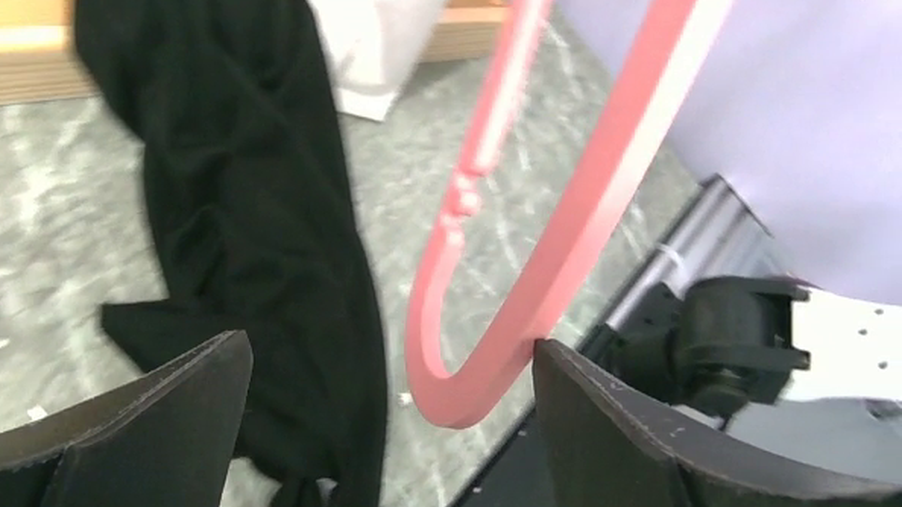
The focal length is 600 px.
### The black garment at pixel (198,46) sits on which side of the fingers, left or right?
Left.

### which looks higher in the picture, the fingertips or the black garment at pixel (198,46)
The black garment at pixel (198,46).

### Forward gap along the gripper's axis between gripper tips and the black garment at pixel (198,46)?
25.5 centimetres.

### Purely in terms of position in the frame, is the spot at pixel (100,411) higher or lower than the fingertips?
Lower.

